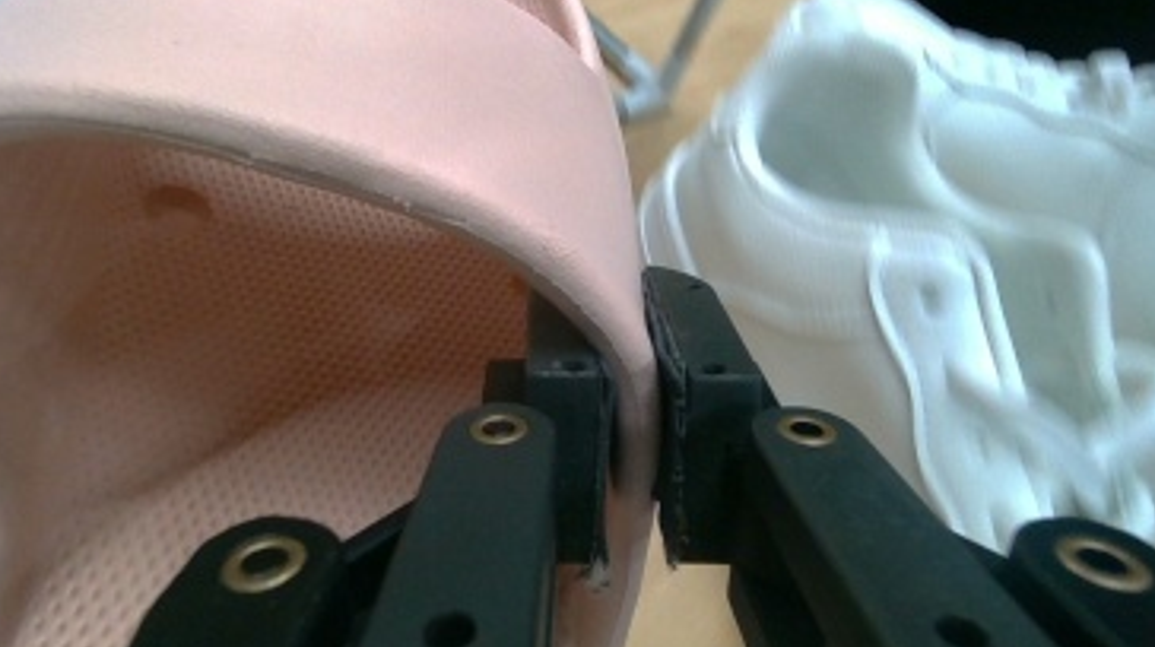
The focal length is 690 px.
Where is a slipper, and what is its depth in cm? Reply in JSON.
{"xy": [252, 156], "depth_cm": 7.2}
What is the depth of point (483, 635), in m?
0.050
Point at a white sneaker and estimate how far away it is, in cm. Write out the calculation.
Pixel: (798, 201)
Edges: (725, 109), (1151, 535)
Apparent size = sqrt((1151 - 725)**2 + (535 - 109)**2) = 602 px
True size ~ 14.6 cm
Distance = focal length * true size / apparent size = 690 * 14.6 / 602 = 16.7 cm
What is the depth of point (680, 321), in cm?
9.8
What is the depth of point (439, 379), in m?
0.158
